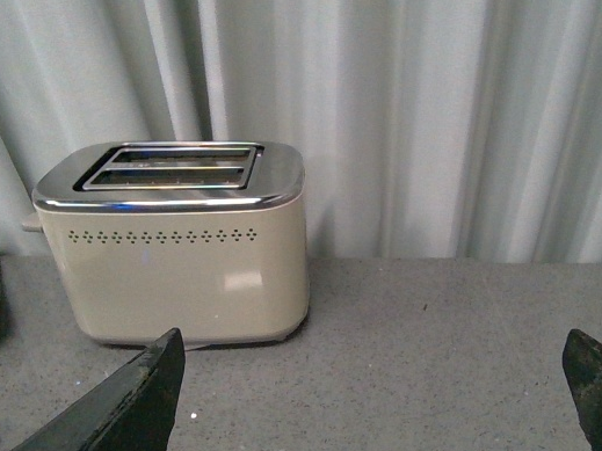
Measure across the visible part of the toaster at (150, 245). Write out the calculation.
Physical size ≈ 23.6 cm
Opposite edges: (50, 247), (305, 242)
Size in pixels = √((305 − 50)² + (247 − 242)²) = 255 px
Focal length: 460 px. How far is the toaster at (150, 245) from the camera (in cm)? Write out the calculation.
Depth = focal length × physical size ÷ size in pixels = 460 × 23.6 ÷ 255 = 42.6 cm
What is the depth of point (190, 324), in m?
0.462
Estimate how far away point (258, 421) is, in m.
0.415
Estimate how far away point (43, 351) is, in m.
0.491
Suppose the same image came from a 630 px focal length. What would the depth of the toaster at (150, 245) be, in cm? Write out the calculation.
Depth = focal length × physical size ÷ size in pixels = 630 × 23.6 ÷ 255 = 58.3 cm
